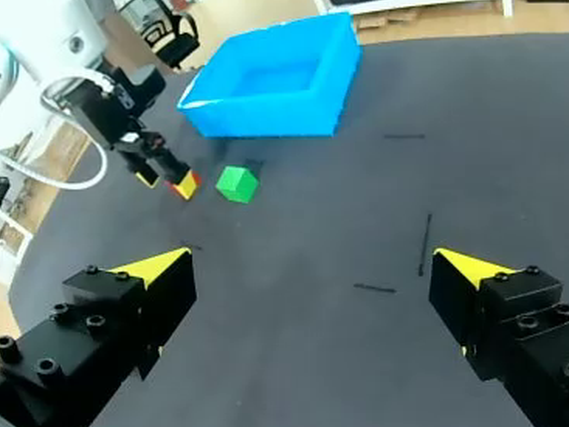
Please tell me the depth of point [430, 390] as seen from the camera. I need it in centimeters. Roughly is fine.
about 20 centimeters

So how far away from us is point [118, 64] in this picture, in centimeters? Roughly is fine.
about 133 centimeters

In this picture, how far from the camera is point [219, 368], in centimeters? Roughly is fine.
about 29 centimeters

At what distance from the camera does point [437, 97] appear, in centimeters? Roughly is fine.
about 33 centimeters

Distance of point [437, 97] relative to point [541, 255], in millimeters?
about 216 millimeters

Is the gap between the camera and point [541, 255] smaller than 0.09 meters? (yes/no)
no

